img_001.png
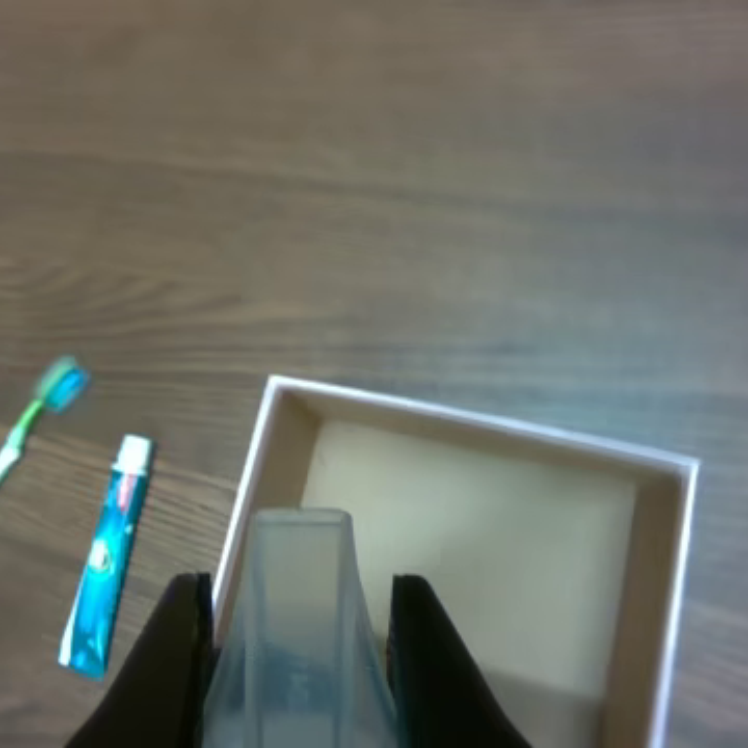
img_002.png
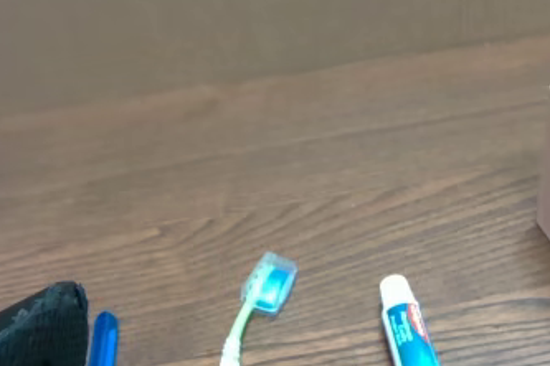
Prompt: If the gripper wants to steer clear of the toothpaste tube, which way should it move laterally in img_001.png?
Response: right

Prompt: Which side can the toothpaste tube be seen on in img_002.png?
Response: right

